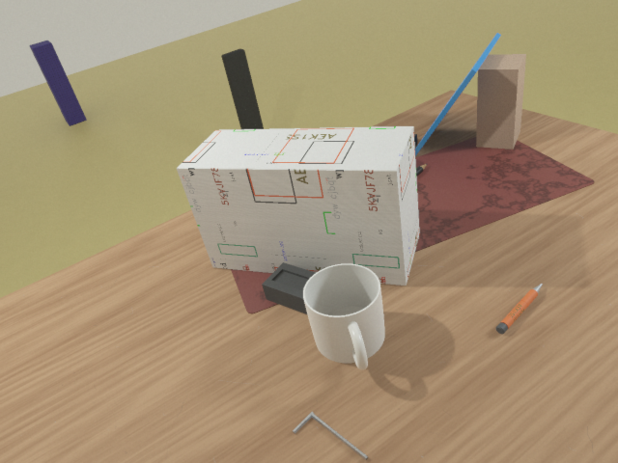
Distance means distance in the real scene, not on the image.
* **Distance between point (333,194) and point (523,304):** 22.8 centimetres
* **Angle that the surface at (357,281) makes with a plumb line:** 0 deg
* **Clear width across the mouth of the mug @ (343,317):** 7.4 centimetres
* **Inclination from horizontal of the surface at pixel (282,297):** 90 deg
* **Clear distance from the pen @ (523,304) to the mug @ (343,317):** 11.1 centimetres
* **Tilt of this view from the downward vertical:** 55 deg
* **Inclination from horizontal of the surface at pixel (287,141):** 0 deg
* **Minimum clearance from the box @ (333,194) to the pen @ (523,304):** 11.3 centimetres
